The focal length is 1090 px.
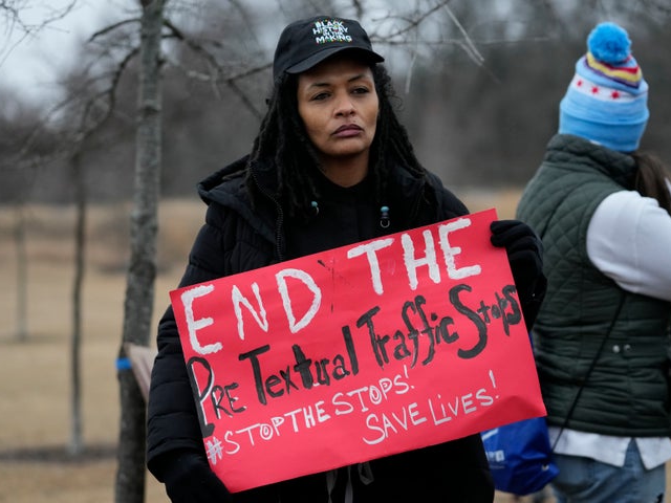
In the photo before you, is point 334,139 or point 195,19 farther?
point 195,19

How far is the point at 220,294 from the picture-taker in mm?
2686

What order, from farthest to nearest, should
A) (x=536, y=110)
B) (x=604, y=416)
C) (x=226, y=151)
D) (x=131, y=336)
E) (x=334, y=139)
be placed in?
1. (x=536, y=110)
2. (x=226, y=151)
3. (x=131, y=336)
4. (x=604, y=416)
5. (x=334, y=139)

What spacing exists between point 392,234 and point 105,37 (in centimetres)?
314

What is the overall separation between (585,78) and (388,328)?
4.09 ft

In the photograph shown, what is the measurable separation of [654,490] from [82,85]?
3578 mm

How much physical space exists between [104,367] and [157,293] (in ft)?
32.1

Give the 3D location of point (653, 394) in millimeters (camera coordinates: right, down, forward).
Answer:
(944, 425, 3212)

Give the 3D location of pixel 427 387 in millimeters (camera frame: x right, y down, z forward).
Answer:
(226, 334, 2673)

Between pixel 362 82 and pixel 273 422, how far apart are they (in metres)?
0.86

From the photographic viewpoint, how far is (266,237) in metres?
2.65

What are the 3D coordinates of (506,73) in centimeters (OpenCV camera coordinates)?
(896, -929, 5670)

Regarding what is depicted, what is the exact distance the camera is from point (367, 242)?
2.68 meters

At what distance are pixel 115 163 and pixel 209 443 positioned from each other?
12378mm

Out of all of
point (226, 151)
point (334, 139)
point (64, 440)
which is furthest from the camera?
point (226, 151)

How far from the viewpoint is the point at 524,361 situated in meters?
2.69

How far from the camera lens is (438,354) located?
8.86ft

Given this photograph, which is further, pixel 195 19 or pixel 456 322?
pixel 195 19

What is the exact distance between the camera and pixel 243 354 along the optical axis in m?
2.71

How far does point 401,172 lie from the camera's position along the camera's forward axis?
2.68 meters

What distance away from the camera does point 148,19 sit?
443 centimetres

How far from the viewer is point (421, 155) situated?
192 feet

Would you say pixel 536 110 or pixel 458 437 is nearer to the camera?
pixel 458 437
